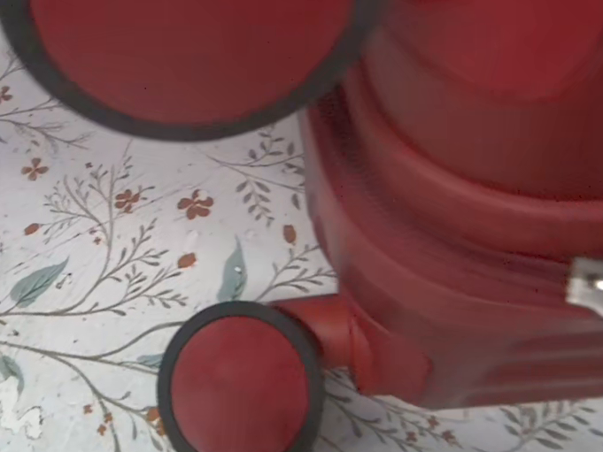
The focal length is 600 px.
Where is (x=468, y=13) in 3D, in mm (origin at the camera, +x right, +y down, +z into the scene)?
(25, -32, 101)

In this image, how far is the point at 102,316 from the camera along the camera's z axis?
0.261 meters

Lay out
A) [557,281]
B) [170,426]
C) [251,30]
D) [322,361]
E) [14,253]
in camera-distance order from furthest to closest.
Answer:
[14,253] → [322,361] → [170,426] → [557,281] → [251,30]

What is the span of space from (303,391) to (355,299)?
0.039m

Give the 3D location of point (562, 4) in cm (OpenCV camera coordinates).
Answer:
(3.5, -2.9, 9.2)

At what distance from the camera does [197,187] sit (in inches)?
11.67

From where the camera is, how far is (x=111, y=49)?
8.3cm

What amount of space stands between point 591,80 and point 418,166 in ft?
0.120

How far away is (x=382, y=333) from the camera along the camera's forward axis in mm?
181

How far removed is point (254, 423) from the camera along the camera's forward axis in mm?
192

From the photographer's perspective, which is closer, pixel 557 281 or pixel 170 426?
pixel 557 281

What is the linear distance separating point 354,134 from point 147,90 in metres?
0.068

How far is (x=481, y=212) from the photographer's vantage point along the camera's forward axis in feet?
0.416

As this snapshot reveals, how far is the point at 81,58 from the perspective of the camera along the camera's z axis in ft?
0.271

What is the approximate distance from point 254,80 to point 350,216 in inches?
2.39

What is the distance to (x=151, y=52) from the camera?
0.277 ft

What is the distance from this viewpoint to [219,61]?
3.45 inches

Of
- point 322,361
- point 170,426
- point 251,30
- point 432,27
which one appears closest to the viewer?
point 251,30

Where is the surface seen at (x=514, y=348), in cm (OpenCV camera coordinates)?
(5.3, 2.9, 17.0)

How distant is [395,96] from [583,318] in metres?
0.059

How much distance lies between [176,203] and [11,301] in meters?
0.091

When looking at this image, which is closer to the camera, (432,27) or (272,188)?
(432,27)

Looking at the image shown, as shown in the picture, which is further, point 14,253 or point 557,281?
point 14,253
